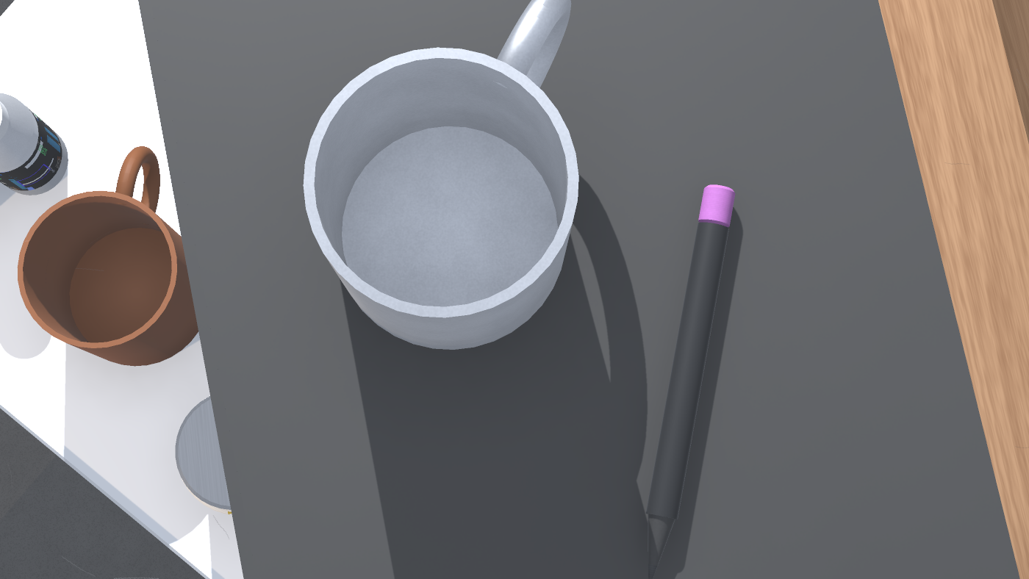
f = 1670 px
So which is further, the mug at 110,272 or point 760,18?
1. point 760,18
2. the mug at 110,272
2

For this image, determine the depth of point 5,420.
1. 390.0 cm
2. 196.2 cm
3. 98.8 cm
2

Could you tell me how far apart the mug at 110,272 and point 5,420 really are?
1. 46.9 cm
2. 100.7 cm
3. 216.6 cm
2

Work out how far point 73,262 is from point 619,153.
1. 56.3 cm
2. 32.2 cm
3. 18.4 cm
1

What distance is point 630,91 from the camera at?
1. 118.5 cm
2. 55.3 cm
2

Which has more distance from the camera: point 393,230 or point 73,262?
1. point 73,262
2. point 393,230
1

